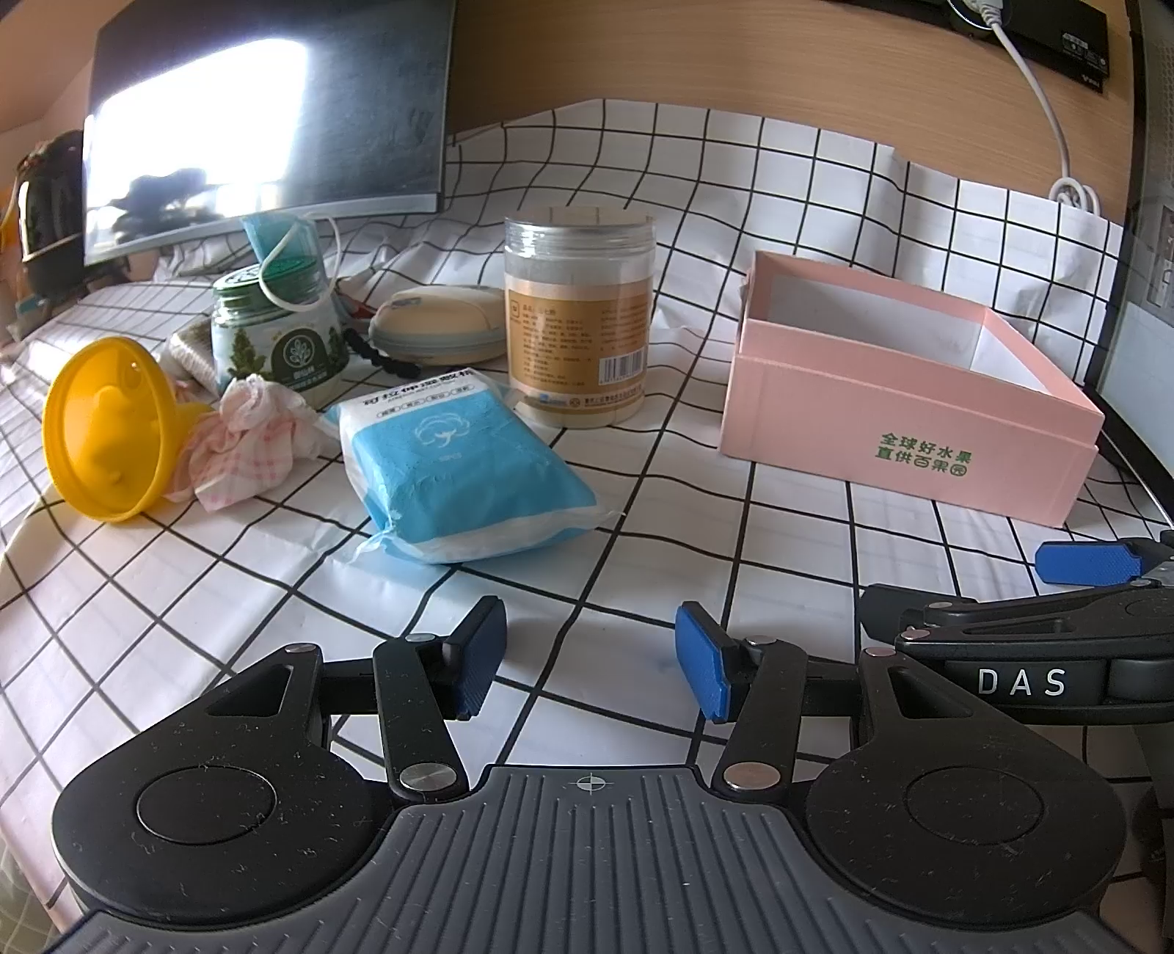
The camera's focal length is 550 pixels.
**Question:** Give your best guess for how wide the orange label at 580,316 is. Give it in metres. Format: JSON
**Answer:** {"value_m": 0.069}

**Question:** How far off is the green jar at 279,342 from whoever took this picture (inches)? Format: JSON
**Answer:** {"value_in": 10.2}

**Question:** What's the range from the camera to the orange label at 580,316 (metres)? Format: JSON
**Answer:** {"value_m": 0.246}

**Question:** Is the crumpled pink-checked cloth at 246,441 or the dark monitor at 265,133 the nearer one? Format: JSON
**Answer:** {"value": "crumpled pink-checked cloth"}

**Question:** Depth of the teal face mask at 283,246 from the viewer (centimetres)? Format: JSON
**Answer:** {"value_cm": 25.0}

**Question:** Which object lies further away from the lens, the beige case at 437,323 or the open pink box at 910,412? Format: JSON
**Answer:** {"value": "beige case"}

